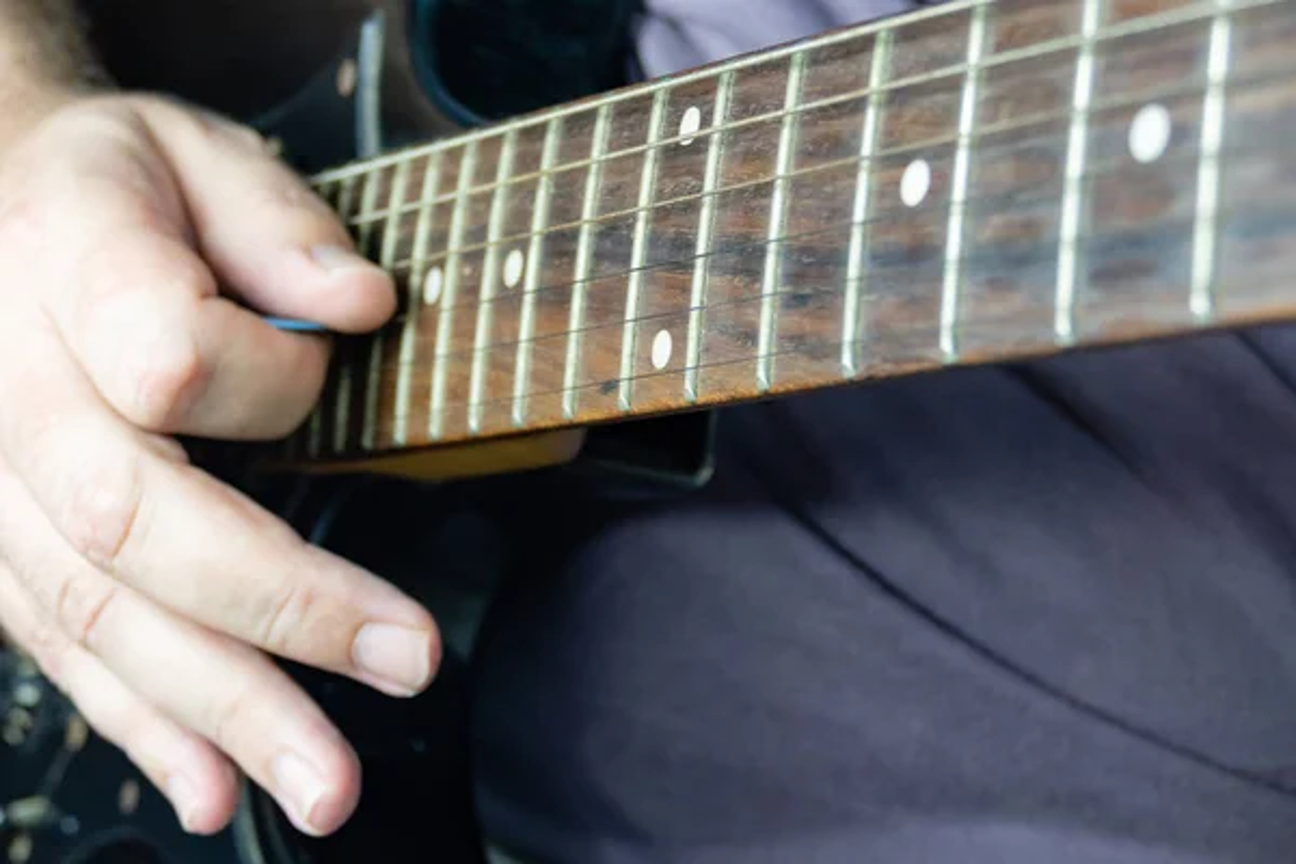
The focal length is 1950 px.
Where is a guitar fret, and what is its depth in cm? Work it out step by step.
Pixel: (860, 208)
Endpoints: (847, 376), (886, 31)
Size in pixels = sqrt((886 - 847)^2 + (376 - 31)^2) = 347 px
Physical size ≈ 5.0 cm
Distance = focal length * physical size / size in pixels = 1950 * 5.0 / 347 = 28.1 cm
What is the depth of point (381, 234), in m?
0.383
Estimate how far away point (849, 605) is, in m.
0.375
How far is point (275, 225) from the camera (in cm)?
37.0
